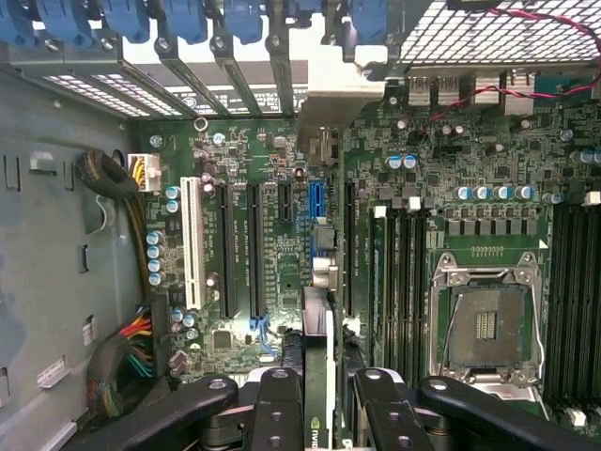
What's the distance from my viewpoint to the empty CPU socket at (484, 324)?
25.4 centimeters
Answer this for the image: the gpu at (318, 330) closer to the camera than the surface at (507, 293)? Yes or no?
Yes
i need the depth for the surface at (238, 284)
25.2 centimeters
Estimate depth: the surface at (189, 146).
24.3 centimeters
Looking at this photo, what's the depth of the surface at (276, 109)?
22.3 centimeters
Report the point-to-point distance between the gpu at (318, 330) and the empty CPU socket at (484, 324).
17.2 centimeters
